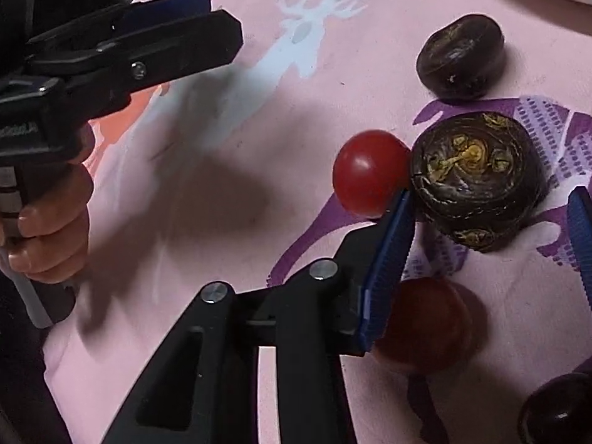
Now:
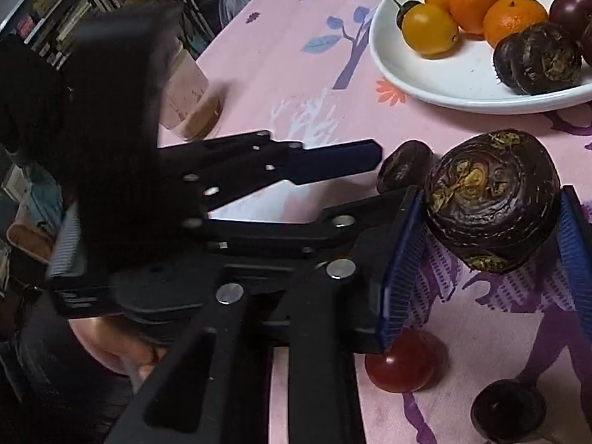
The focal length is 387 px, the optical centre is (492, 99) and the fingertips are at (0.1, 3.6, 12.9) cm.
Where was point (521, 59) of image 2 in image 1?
out of view
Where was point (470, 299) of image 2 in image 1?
[530, 247]
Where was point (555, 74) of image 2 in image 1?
out of view
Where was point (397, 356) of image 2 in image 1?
[417, 321]
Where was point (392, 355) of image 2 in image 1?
[407, 323]
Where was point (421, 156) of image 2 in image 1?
[491, 34]
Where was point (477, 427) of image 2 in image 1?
[523, 434]
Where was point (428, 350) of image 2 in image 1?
[462, 314]
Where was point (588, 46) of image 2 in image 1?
out of view
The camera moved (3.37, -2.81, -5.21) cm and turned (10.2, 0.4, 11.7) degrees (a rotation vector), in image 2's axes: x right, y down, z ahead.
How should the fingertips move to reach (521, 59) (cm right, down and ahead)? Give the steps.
In image 1: out of view, so can't triangulate
Depth by eye ≈ 20.0 cm
Right of the camera = (x - centre x) × depth / focal length = (521 - 492) × 20.0 / 387 = 1.5 cm
Down from the camera = (y - centre y) × depth / focal length = (59 - 99) × 20.0 / 387 = -2.1 cm
From the fingertips = (right, down, depth) - fingertips = (1.5, -2.1, 20.0) - (0.1, 3.6, 12.9) = (1.4, -5.7, 7.1) cm
Would closing now pinch that exact spot? no
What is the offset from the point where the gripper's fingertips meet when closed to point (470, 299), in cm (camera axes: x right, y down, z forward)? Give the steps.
In image 1: (530, 247)
Lens distortion: large, but it mostly cancels out here
With the camera's turn undone = (530, 247) rotated by (-10.2, -0.4, -11.7) degrees = (570, 320)
Disparity in x = 570 - 470 = 100 px
Pixels from centre = 570 - 492 = 78 px
Depth = (focal length × move right - pixels from centre × move ahead) / disparity = (387 × 3.37 - 78 × (-5.21)) / 100 = (1304.19 - (-406.38)) / 100 = 1710.57 / 100 = 17.1 cm
Right of the camera ≈ -1.1 cm
Down from the camera ≈ 9.8 cm
From the fingertips = (right, down, depth) - fingertips = (-1.1, 9.8, 17.1) - (0.1, 3.6, 12.9) = (-1.2, 6.2, 4.2) cm
Would closing now pinch that exact spot? no
